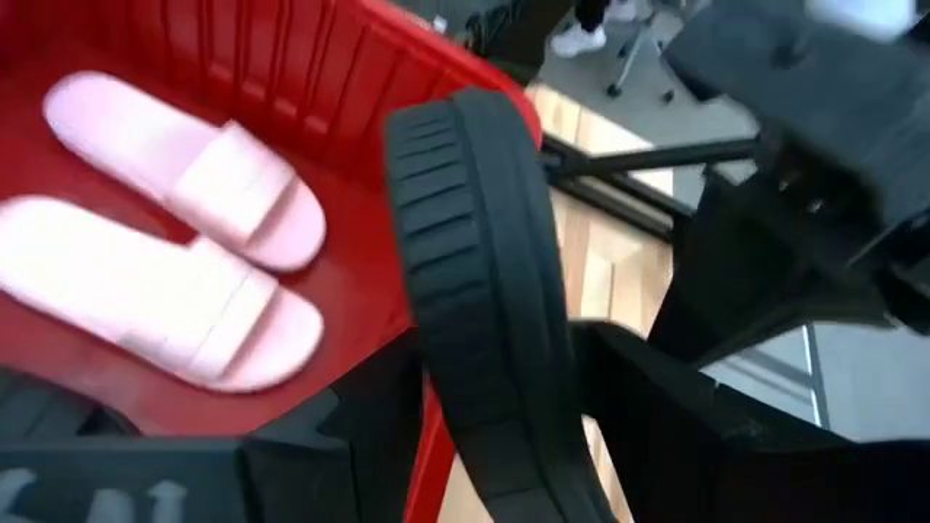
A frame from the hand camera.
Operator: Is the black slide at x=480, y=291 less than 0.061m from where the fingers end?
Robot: Yes
